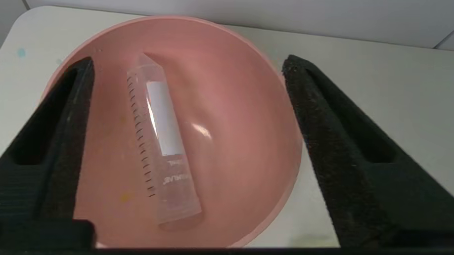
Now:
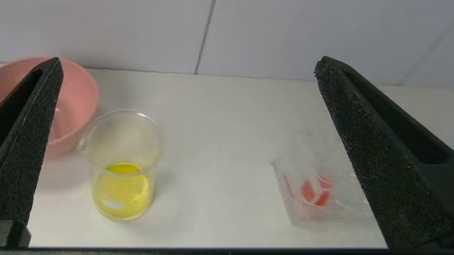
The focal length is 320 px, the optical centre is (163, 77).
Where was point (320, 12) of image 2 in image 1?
out of view
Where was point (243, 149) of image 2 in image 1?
out of view
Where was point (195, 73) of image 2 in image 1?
[434, 48]
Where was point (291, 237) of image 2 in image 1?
out of view
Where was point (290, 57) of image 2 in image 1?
out of view
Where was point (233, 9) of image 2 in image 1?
out of view
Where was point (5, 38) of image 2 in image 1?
out of view
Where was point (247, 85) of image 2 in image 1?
out of view
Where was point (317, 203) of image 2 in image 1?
out of view
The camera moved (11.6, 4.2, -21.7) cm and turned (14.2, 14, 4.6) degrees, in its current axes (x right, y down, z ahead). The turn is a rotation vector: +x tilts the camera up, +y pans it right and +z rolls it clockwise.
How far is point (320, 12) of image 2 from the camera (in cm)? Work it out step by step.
In image 1: out of view, so can't triangulate
Depth by eye ~ 48.3 cm
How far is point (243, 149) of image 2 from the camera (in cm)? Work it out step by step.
In image 1: out of view, so can't triangulate
Depth by eye ~ 46.2 cm
